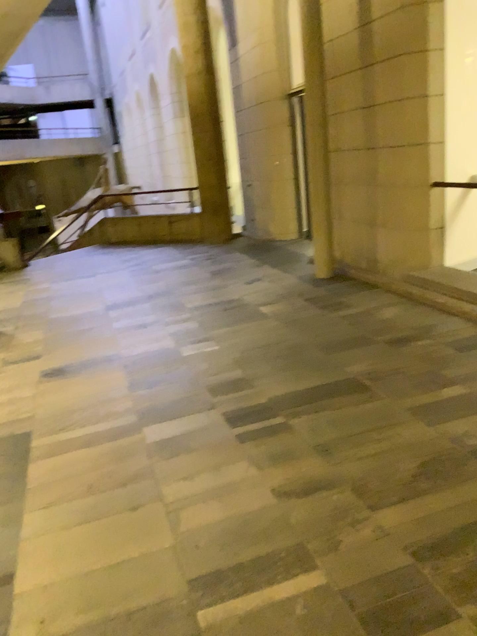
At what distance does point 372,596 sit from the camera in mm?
1708

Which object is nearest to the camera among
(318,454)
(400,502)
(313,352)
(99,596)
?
(99,596)

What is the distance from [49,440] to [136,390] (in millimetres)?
692

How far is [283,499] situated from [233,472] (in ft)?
1.06

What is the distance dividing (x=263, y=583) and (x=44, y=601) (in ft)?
2.52

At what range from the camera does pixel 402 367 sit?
3.37 meters

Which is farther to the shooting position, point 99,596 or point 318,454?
point 318,454

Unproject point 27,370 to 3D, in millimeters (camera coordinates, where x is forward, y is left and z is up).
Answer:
(4078, 1619, -456)

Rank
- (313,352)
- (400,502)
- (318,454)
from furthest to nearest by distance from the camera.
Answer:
(313,352) → (318,454) → (400,502)

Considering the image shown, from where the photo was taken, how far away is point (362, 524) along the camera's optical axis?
6.67ft

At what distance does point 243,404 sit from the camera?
315 centimetres

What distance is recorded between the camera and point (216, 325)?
4590 mm

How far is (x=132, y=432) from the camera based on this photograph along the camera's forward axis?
2961 mm

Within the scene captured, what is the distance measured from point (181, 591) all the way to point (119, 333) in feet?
10.2

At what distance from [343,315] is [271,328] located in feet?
2.05

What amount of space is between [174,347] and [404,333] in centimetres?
178

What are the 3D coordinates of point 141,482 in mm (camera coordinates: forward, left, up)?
(2479, 449, -801)

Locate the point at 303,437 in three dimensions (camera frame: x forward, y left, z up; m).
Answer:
(2.71, -0.34, -0.65)

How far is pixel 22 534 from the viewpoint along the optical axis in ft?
7.31

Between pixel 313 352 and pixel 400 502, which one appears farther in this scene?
pixel 313 352

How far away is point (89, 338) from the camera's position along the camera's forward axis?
4648mm

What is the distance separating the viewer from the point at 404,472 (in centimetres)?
232
